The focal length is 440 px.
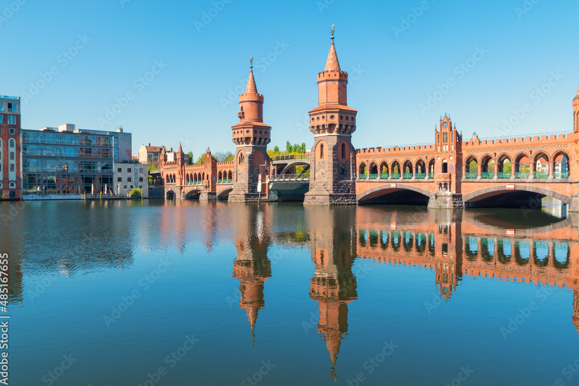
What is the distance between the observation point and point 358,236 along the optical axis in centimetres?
3431

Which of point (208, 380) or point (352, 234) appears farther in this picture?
point (352, 234)

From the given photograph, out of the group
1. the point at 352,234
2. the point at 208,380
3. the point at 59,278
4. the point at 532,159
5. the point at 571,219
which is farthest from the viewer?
the point at 532,159

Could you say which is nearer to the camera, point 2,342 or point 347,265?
point 2,342

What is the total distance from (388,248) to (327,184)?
50.7 meters

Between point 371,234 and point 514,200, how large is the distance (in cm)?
4704

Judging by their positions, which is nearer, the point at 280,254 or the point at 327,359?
the point at 327,359

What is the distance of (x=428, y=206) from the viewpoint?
2678 inches

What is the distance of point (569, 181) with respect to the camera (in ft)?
175

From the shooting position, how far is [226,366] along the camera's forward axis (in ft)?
36.3

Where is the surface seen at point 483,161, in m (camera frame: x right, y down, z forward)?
(28.83, -4.65, 65.91)

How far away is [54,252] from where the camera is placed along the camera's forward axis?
2707cm

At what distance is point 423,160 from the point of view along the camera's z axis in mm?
72348

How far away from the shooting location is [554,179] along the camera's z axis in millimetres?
54875

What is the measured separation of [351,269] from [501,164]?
165ft

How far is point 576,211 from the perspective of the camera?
2080 inches

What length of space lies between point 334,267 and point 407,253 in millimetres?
6362

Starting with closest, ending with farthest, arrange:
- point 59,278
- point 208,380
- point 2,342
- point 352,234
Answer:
point 208,380 → point 2,342 → point 59,278 → point 352,234

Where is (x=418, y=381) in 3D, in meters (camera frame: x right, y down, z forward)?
(2.99, 4.38, 10.28)

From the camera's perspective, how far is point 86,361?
1126 cm

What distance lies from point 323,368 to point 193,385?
3.16 m

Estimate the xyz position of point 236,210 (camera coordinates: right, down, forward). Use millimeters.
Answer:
(-8196, 2722, 68297)

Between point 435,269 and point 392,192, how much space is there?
58.8m
